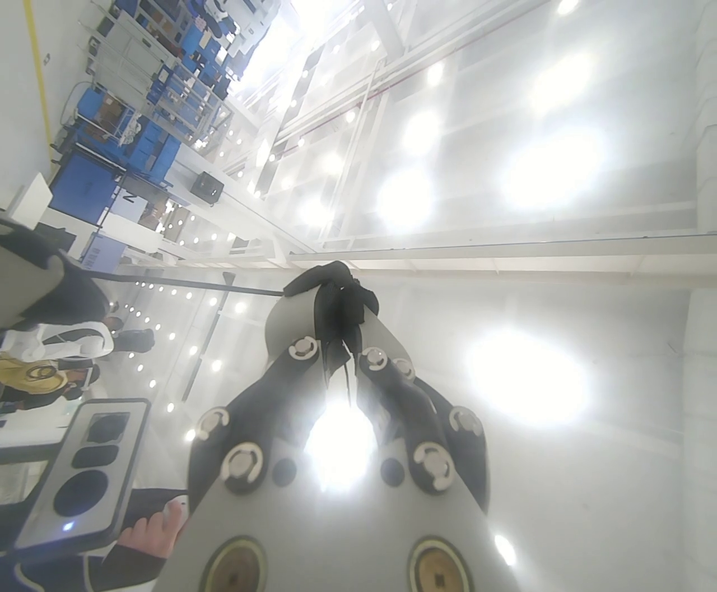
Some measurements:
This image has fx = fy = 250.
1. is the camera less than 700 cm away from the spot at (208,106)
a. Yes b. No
a.
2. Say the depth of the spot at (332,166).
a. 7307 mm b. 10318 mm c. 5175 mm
b.
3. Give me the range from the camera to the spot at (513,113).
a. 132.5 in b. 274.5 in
b.
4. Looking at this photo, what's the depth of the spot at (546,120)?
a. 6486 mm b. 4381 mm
a.
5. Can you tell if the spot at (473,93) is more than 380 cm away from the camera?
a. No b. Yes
b.
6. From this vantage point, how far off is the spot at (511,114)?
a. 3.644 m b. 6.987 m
b.
